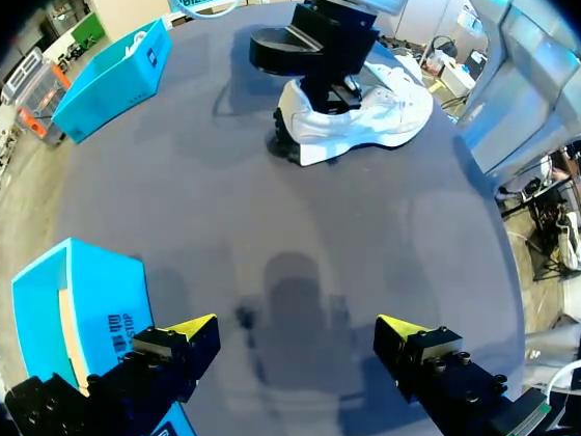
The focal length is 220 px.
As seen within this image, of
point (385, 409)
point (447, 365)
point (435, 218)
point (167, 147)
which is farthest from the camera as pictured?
point (167, 147)

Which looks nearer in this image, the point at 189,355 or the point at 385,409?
the point at 189,355

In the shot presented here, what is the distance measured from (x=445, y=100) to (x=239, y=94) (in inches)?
84.45

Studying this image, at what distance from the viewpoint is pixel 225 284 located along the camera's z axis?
0.261m

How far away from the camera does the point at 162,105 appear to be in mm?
385

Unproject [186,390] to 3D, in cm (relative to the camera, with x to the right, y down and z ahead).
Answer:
(-4.2, 6.5, 5.8)

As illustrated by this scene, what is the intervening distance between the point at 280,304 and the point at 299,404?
14.2 centimetres

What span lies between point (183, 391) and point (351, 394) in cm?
25.4

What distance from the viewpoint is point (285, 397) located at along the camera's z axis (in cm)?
21.0

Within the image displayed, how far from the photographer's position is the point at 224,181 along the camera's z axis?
310mm

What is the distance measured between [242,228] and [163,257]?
0.126 metres

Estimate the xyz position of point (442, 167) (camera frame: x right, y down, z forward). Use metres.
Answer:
(0.271, -0.097, 0.319)

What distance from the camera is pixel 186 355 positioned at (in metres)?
0.065

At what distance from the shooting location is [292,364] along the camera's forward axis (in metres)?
0.226

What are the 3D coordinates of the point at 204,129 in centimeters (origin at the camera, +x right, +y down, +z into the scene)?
(-15.2, -16.0, 34.8)

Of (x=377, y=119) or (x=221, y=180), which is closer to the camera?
(x=377, y=119)

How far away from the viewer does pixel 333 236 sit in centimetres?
28.0

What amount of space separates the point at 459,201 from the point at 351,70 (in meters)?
0.283

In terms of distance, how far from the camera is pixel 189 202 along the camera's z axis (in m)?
0.300

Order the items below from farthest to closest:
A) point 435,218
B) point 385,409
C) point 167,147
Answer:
point 167,147 > point 435,218 > point 385,409

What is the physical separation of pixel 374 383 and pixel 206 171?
1.273 feet

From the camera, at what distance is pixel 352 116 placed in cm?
24.8
